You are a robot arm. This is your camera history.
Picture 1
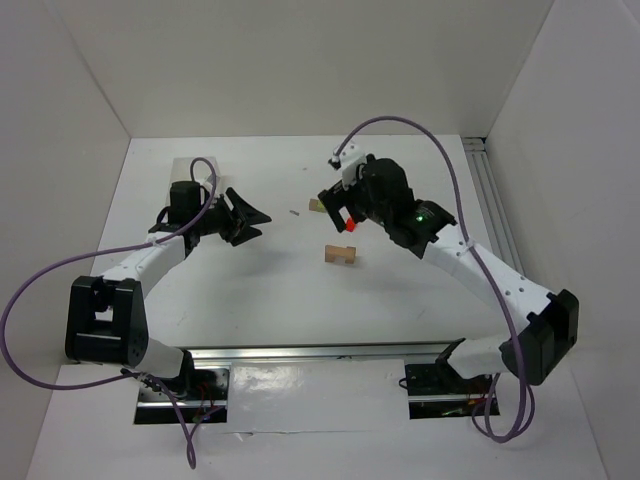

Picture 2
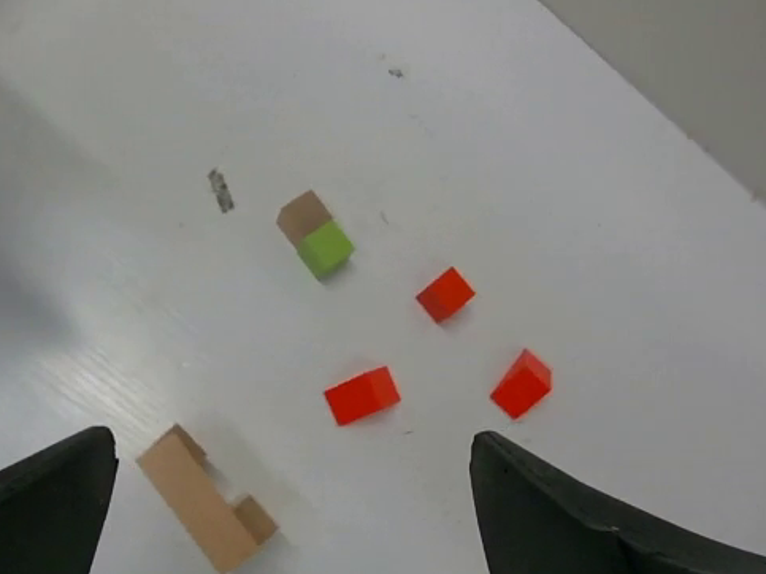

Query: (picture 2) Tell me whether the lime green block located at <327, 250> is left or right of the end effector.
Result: Right.
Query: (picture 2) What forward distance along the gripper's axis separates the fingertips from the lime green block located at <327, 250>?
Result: 0.231 meters.
